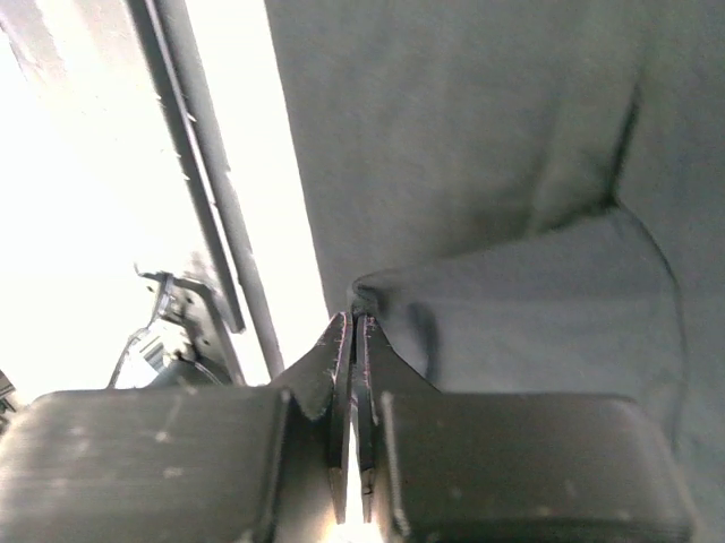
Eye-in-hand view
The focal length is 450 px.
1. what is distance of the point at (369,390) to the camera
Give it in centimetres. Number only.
8.4
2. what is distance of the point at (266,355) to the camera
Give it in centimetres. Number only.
33.2
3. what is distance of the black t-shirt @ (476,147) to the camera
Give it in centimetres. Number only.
16.6
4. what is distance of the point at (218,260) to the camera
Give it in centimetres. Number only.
29.0
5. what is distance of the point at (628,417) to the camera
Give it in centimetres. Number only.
3.4
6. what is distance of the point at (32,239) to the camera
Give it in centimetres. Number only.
41.0
